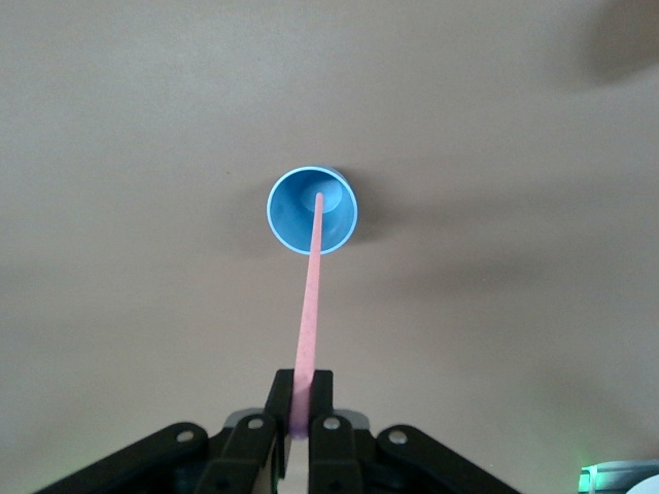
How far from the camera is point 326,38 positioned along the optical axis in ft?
1.311

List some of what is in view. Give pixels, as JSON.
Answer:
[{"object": "chopstick", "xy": [307, 309]}, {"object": "blue cup", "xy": [314, 209]}]

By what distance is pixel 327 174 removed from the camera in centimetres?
42.6

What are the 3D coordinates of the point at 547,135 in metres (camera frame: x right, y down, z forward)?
(0.228, -0.120, 0.419)

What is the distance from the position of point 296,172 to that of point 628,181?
36.3 centimetres

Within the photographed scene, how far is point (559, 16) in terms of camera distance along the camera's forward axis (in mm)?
385

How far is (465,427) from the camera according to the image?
1.778 ft

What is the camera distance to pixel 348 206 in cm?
37.8

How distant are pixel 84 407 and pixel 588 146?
2.358 feet

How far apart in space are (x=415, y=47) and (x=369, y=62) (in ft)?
0.158

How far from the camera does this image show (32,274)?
19.53 inches

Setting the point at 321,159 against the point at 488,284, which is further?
the point at 488,284

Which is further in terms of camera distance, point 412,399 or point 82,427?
point 82,427

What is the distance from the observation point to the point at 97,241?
0.478 meters

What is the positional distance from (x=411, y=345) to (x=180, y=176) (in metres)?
0.344

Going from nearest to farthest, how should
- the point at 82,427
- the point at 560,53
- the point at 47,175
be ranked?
the point at 560,53
the point at 47,175
the point at 82,427

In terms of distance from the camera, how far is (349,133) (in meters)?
0.427

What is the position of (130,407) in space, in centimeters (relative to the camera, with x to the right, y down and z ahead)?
(-28.3, 22.2, 55.4)
